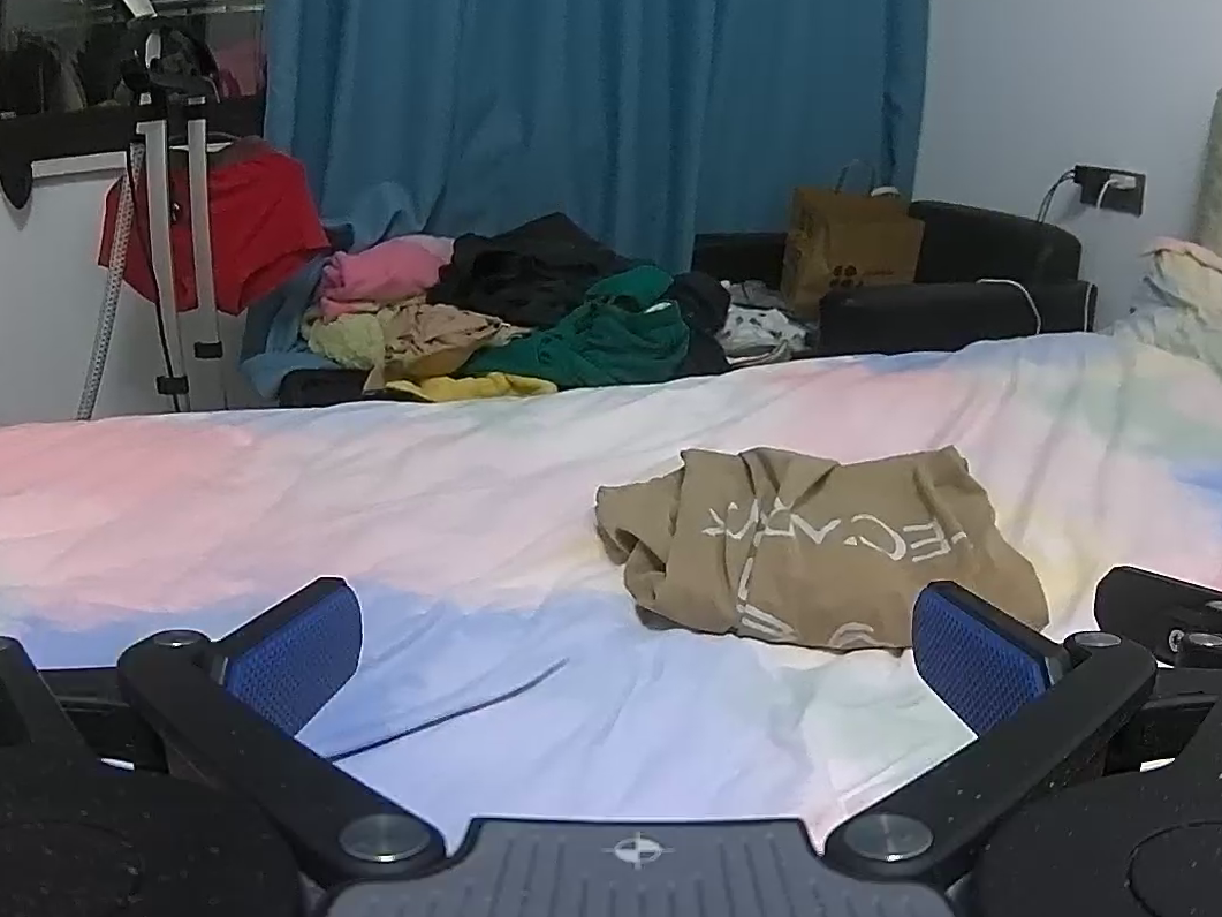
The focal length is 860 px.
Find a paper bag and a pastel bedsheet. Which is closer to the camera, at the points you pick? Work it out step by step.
Paper bag: at (845, 241), depth: about 187.2 cm
Pastel bedsheet: at (77, 543), depth: about 55.6 cm
Comparison: 55.6 < 187.2
Closer: pastel bedsheet
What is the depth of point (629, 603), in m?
0.572
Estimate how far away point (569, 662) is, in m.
0.506
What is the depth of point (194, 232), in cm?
130.7
